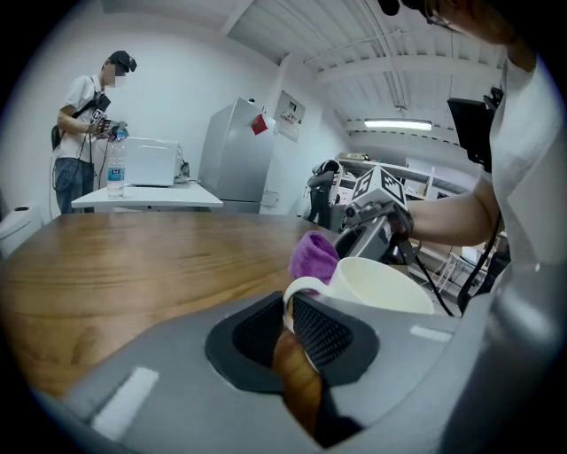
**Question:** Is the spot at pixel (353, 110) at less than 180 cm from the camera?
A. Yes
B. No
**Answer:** B. No

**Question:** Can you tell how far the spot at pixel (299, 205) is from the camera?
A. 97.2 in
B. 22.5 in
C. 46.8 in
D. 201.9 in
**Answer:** A. 97.2 in

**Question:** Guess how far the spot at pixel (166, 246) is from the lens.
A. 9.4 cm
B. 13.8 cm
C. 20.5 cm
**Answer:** C. 20.5 cm

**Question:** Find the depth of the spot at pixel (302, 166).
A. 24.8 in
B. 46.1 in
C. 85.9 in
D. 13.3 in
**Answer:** C. 85.9 in

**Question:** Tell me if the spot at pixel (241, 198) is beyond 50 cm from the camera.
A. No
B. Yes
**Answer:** B. Yes

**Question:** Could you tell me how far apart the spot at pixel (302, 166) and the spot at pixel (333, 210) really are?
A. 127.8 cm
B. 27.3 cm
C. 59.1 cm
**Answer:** A. 127.8 cm

